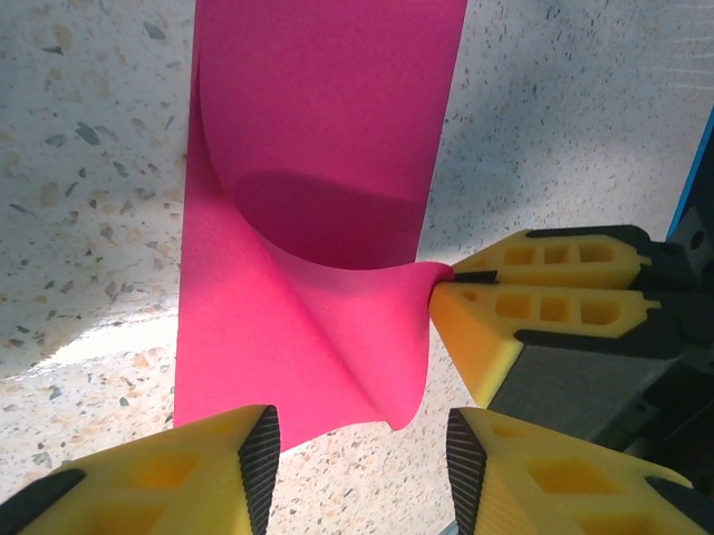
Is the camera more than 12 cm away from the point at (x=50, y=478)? nope
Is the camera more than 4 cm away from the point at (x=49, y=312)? yep
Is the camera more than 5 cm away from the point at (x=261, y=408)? yep
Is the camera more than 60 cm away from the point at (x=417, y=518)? nope
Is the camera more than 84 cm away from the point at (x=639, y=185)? nope
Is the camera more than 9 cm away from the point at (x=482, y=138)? yep
